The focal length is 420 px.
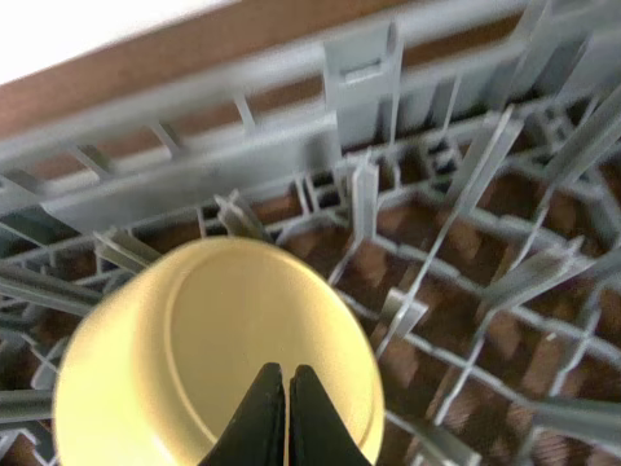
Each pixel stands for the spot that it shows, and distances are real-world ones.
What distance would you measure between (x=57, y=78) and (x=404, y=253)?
0.30 meters

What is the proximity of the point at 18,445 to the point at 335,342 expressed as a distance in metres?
0.20

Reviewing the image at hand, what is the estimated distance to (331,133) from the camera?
21.9cm

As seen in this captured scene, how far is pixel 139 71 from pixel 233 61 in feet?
0.25

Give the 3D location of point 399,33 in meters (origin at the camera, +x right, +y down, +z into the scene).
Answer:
(0.036, -0.082, 0.173)

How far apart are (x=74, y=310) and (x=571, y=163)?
0.859 feet

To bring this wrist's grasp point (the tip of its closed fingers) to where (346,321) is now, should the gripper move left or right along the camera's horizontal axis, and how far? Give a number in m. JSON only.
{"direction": "right", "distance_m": 0.020}

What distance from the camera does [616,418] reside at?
0.15m

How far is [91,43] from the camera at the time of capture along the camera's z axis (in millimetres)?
319

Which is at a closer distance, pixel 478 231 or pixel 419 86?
pixel 419 86

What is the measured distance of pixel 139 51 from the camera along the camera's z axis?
31.9 cm

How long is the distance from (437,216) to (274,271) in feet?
0.39

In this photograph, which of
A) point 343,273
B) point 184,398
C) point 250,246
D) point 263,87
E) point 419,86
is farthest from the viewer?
point 343,273

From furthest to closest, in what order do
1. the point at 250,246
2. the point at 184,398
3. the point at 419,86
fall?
the point at 419,86, the point at 250,246, the point at 184,398

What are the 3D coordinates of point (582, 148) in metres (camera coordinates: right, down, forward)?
(0.125, -0.039, 0.201)

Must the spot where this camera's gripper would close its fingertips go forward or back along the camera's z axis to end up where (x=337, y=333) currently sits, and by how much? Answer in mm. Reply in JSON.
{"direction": "forward", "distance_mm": 59}

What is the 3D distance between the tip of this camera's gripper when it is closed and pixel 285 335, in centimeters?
5.0

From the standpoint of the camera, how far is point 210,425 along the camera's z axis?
11.2 centimetres

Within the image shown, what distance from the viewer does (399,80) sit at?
0.20 metres

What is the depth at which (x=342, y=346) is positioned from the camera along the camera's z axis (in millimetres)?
152

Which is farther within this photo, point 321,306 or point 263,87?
point 263,87

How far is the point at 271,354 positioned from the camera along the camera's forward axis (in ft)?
0.45

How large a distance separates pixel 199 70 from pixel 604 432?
307mm

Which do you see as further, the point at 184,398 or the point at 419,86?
the point at 419,86

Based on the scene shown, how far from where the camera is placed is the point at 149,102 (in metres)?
0.18

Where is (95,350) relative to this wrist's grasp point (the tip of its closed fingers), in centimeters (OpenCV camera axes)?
(-5.8, 0.1, 2.8)

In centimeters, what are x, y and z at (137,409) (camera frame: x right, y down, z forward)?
(-4.5, 4.6, 10.5)
